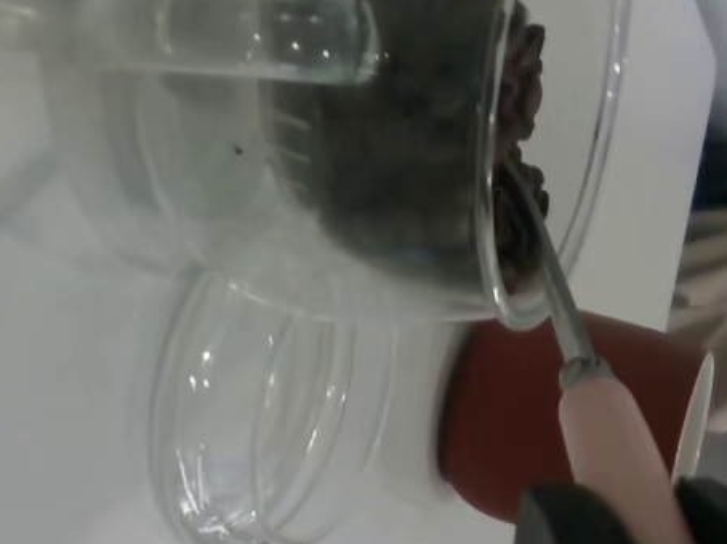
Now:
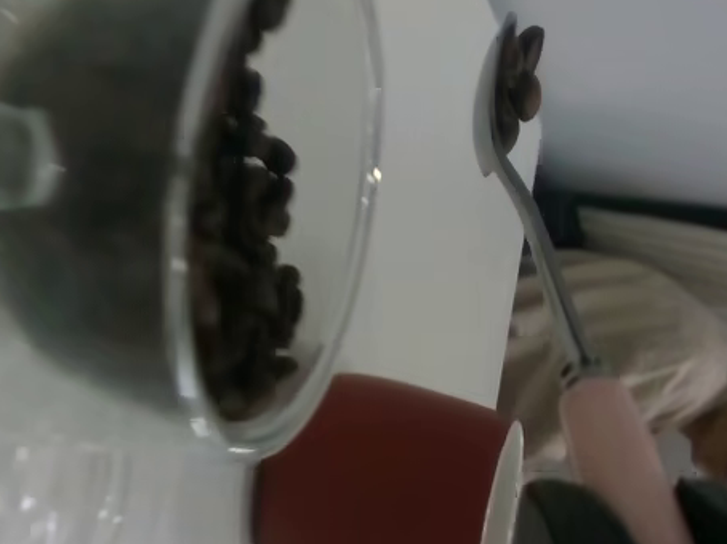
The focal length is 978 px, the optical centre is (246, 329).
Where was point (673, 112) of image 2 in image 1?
out of view
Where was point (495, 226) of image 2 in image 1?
[665, 177]
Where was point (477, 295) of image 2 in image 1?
[645, 247]
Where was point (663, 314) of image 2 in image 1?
out of view
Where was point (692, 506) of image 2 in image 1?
on the gripper
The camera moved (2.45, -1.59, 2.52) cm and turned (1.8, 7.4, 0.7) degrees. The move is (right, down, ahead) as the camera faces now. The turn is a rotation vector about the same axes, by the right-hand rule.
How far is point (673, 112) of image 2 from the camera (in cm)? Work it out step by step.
Same point in image 1: out of view, so can't triangulate
Depth by eye ~ 86.8 cm
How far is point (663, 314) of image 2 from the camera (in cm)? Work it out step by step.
Same point in image 1: out of view, so can't triangulate
Depth by eye ~ 121.8 cm
